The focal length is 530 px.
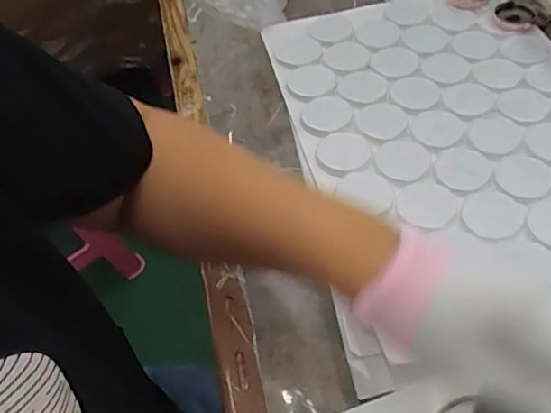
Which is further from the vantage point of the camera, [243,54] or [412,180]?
[243,54]

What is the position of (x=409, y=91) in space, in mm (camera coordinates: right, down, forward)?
(141, -120, 541)

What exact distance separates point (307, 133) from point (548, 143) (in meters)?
0.230

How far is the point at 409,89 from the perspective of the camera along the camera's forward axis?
0.544 m

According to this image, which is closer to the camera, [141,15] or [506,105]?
[506,105]

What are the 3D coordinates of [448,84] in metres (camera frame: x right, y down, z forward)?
(0.182, -0.129, 0.539)

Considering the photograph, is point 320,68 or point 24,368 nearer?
point 24,368

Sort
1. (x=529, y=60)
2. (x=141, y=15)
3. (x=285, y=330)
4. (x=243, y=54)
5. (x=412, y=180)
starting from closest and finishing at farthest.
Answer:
(x=285, y=330)
(x=412, y=180)
(x=529, y=60)
(x=243, y=54)
(x=141, y=15)

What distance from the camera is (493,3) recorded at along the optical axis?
0.612 meters

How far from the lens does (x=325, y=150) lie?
1.628 ft

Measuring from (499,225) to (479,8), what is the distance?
33.0cm

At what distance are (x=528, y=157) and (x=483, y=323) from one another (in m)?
0.279

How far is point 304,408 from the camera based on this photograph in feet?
1.234

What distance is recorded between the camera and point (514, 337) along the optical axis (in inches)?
8.96

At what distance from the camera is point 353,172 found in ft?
1.574

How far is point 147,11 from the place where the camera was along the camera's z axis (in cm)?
144.0

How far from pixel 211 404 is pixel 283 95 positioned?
0.313m

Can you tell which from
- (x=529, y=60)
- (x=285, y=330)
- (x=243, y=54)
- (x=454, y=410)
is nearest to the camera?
(x=454, y=410)

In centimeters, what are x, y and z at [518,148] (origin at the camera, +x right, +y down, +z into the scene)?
(22.7, -5.5, 46.9)

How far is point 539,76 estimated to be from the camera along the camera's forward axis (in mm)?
524

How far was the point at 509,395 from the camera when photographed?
23.5 cm

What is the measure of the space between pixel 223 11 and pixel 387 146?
0.890 feet

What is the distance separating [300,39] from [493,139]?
0.266m
